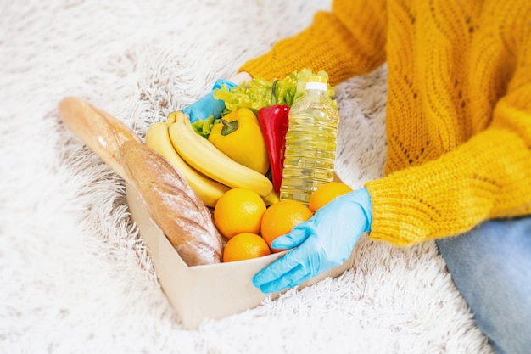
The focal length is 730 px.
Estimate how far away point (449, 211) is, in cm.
107.7
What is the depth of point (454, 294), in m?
1.149
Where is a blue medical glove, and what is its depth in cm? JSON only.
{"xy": [318, 242], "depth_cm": 107.1}
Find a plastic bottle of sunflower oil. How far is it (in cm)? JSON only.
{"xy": [310, 143], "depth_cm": 126.5}
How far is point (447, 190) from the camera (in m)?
1.078
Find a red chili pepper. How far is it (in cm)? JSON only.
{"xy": [275, 136], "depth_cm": 125.9}
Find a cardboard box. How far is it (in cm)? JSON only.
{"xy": [204, 279], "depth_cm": 103.7}
